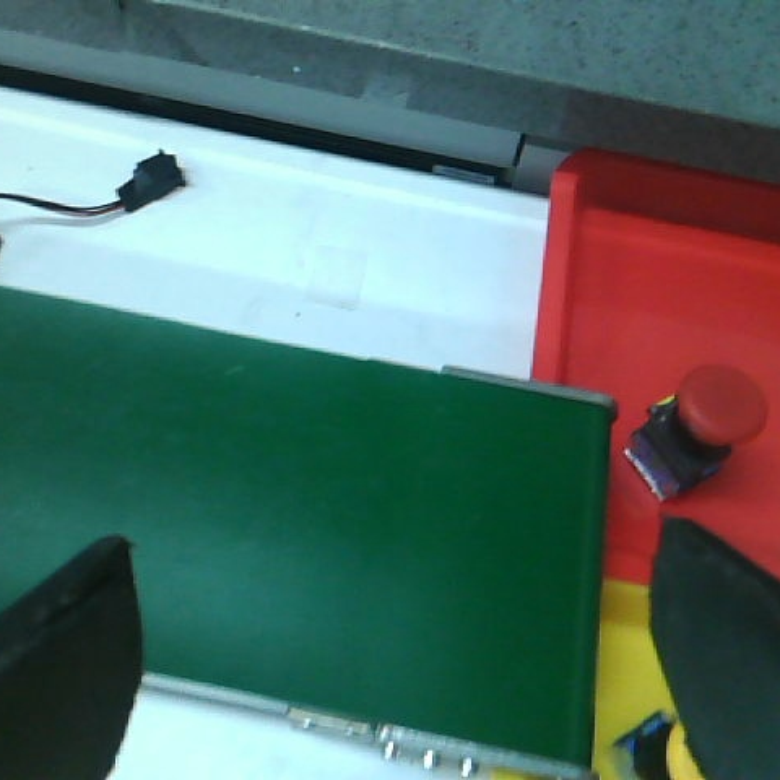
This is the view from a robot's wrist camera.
What's the z-distance of the red button from the camera? 34.2 centimeters, roughly.
Judging by the image, how wide do you think the red button is? Maybe 3.8 centimeters.
